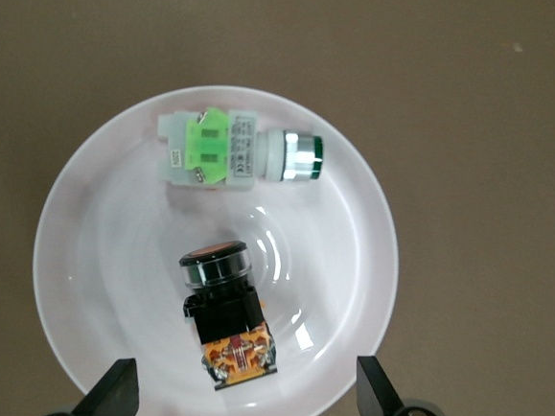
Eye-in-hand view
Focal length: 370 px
I need to line up with the plate located at 117,227. How far sideways?
A: left: 7.1cm B: right: 7.1cm
A

From the wrist camera's point of view, how high or low is the plate located at 117,227 relative to the gripper's aim?
A: up: 5.6cm B: down: 5.6cm
A

How far forward, along the gripper's axis, is the plate located at 117,227 from the tips of the jaws?
A: 4.1cm B: 14.4cm C: 2.2cm D: 7.7cm
A

